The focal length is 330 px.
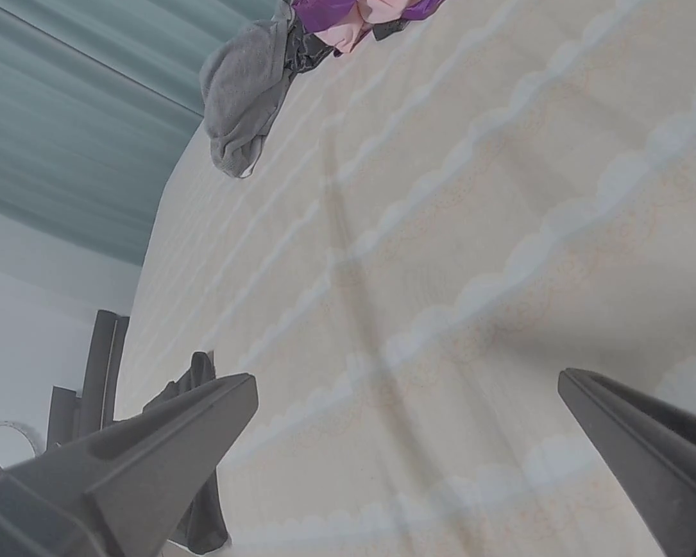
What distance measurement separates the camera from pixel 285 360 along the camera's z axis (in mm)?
260

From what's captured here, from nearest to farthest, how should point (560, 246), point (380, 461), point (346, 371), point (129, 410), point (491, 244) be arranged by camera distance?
point (560, 246), point (491, 244), point (380, 461), point (346, 371), point (129, 410)

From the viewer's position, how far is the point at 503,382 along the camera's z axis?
126 millimetres

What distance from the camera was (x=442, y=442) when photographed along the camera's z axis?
0.14 meters

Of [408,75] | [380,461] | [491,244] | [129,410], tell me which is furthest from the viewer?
[129,410]

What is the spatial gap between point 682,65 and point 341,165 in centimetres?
23.7

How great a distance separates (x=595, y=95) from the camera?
0.359 feet

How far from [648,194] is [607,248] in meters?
0.03

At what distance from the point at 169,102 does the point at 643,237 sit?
197.3 centimetres

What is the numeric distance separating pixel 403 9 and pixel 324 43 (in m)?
0.18

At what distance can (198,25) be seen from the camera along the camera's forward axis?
3.920 ft

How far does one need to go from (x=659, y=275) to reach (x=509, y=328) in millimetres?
62

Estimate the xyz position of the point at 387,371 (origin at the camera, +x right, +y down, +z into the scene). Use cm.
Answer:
(2.0, 5.0, 17.6)

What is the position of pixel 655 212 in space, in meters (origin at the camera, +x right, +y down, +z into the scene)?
(0.109, -0.019, 0.087)

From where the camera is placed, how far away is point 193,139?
137.9 cm

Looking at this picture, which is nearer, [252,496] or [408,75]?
[408,75]

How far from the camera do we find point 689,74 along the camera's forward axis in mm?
74

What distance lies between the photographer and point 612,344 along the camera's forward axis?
3.72 inches

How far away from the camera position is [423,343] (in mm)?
162

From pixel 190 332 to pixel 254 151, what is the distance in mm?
279

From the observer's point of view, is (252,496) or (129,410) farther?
(129,410)

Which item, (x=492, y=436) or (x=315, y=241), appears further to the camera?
(x=315, y=241)

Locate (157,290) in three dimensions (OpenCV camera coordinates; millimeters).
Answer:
(-486, 43, 813)
